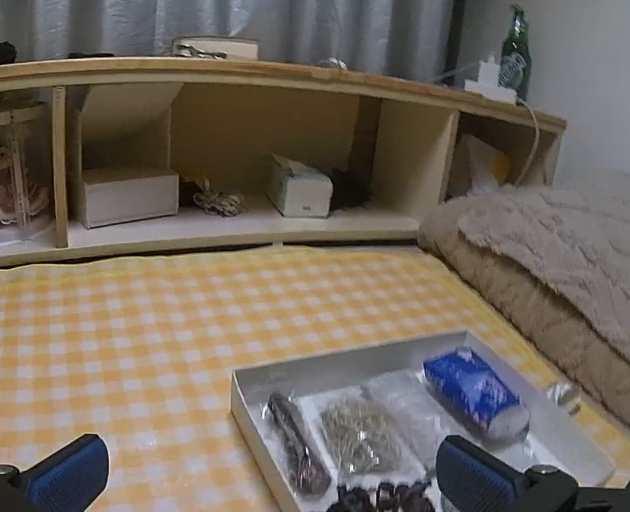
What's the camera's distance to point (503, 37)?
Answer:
~1.180 meters
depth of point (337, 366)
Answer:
~0.534 meters
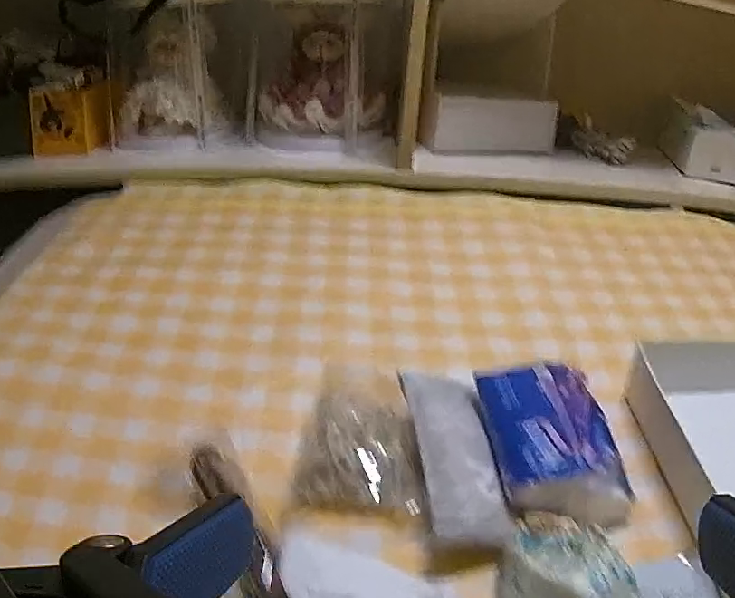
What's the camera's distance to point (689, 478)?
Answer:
~0.386 meters
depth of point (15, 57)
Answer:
~0.826 meters
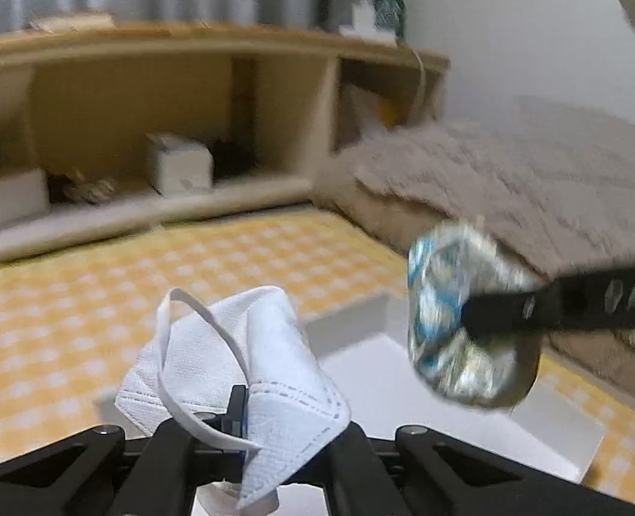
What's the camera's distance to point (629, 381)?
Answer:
~0.421 meters
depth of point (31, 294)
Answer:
~0.441 meters
